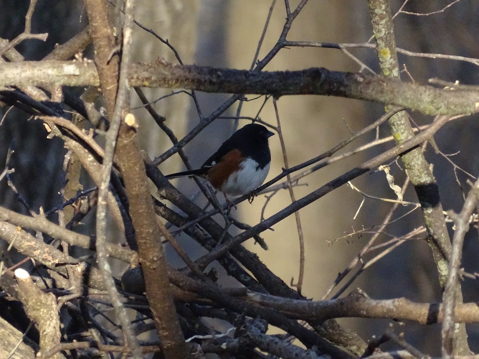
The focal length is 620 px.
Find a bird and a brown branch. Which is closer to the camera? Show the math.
Bird: pixel (237, 163), depth ≈ 105.3 cm
Brown branch: pixel (323, 191), depth ≈ 75.7 cm
Depths: 75.7 < 105.3
Closer to the camera: brown branch
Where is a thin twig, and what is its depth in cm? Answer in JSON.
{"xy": [292, 200], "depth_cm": 83.1}
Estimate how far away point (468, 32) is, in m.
1.179
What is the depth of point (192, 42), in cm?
123.0
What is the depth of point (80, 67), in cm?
57.8
